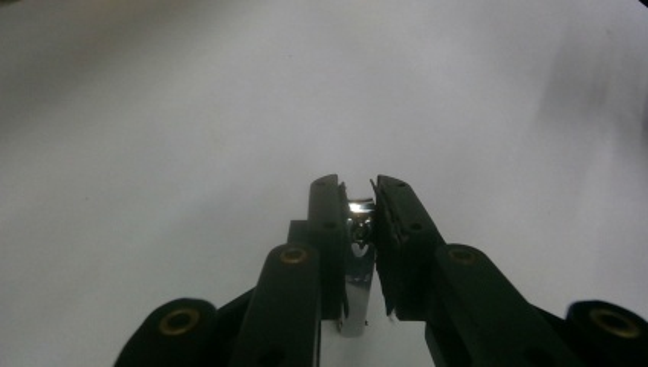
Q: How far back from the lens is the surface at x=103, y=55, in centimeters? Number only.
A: 14.6
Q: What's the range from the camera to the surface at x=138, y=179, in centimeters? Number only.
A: 13.1
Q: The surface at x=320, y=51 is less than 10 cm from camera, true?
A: no
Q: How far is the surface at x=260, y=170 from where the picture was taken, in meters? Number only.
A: 0.147
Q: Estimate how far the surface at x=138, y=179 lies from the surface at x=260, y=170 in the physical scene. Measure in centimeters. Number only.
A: 4.8
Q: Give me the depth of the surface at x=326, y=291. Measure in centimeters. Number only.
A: 7.9
